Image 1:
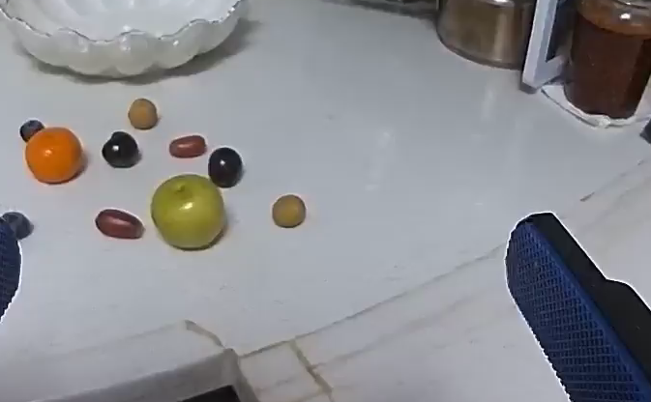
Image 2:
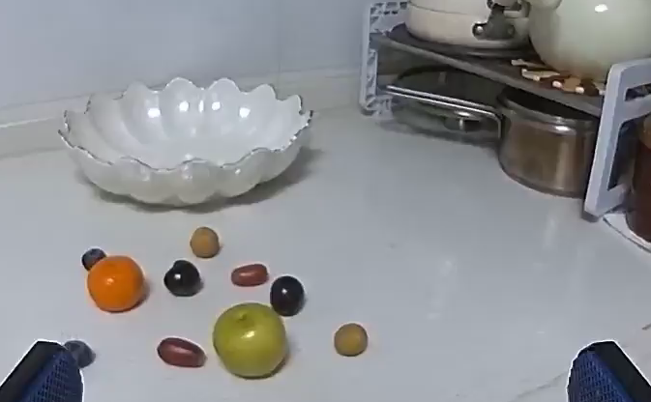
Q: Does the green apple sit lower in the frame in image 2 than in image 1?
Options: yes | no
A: yes
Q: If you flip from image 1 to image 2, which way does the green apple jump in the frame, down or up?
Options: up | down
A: down
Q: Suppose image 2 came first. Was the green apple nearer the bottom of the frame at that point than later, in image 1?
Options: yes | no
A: yes
